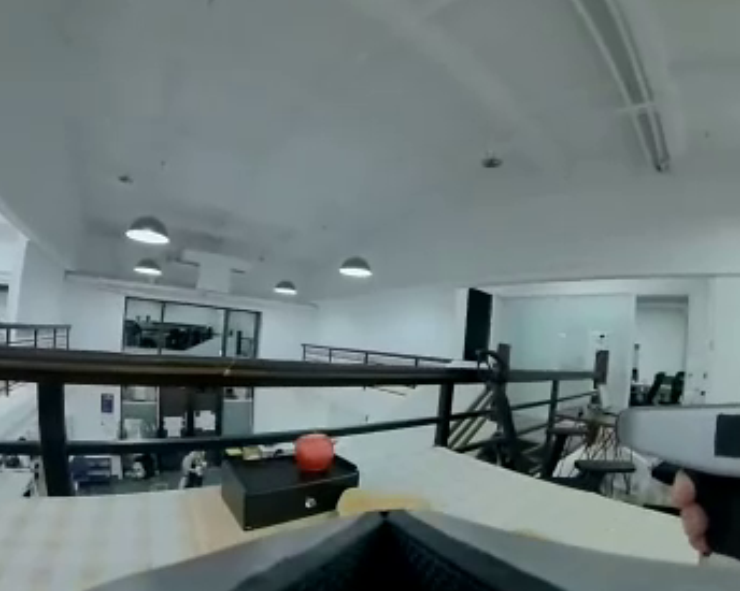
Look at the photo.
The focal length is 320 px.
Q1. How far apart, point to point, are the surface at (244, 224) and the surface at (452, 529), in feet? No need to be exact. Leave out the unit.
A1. 20

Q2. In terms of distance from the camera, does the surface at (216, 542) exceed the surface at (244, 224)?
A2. No.

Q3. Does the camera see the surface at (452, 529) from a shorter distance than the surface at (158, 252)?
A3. Yes.

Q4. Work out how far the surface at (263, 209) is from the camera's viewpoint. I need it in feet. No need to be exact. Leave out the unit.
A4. 17

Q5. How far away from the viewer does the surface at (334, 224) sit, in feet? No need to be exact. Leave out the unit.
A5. 18

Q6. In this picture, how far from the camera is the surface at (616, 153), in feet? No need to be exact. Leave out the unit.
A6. 11

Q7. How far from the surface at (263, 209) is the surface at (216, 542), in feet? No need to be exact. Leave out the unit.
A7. 17

